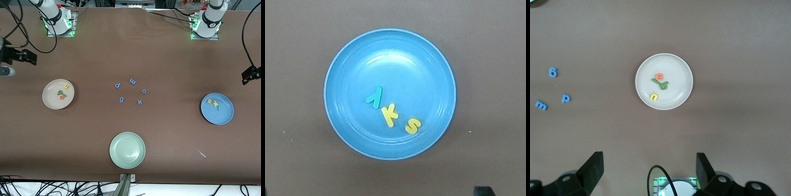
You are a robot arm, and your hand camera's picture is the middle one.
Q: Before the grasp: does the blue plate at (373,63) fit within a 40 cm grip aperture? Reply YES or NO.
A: YES
